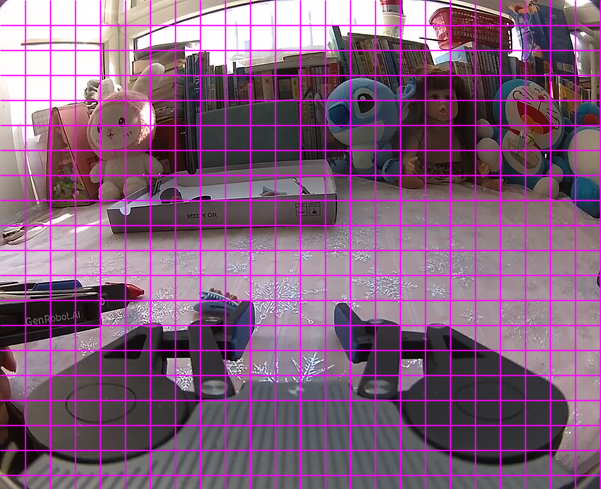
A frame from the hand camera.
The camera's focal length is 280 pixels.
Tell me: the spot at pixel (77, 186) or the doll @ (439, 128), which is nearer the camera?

The doll @ (439, 128)

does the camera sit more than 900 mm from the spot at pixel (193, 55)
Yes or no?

No

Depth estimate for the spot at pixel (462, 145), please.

About 439 mm

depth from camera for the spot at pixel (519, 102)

About 364 mm

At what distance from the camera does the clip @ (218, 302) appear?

About 184 mm

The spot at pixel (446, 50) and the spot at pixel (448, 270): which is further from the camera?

The spot at pixel (446, 50)

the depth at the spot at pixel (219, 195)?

About 449 mm

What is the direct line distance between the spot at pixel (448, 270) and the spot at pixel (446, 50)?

About 648 mm

